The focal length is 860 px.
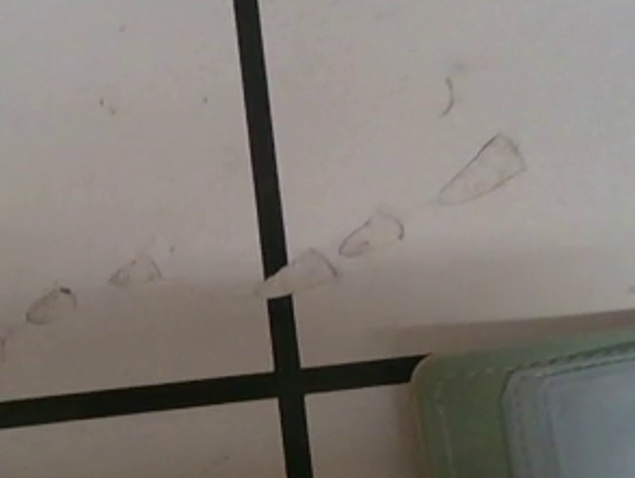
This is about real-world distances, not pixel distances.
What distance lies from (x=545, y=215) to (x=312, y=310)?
41 mm

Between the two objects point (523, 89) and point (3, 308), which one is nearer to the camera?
point (3, 308)

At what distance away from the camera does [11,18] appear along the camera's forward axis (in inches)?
5.14

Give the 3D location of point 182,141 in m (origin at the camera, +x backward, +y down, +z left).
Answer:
(-0.131, -0.015, 0.020)

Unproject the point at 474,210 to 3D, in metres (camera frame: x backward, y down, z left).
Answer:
(-0.136, -0.004, -0.024)

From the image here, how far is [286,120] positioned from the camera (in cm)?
13.4

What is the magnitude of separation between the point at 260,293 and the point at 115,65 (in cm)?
4.1

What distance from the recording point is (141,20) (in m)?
0.13

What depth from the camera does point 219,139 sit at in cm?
13.2

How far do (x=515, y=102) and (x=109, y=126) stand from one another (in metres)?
0.06

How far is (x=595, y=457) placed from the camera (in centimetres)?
12.9

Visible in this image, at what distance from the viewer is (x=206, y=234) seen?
5.05 inches

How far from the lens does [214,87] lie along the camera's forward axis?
133 millimetres

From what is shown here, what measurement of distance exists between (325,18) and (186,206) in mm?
38

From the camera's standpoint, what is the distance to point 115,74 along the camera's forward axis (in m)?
0.13

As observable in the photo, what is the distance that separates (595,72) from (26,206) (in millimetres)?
93

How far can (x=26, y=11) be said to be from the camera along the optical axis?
131 mm

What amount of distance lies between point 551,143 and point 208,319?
62mm

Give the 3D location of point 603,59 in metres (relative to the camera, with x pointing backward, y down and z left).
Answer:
(-0.145, -0.029, -0.047)
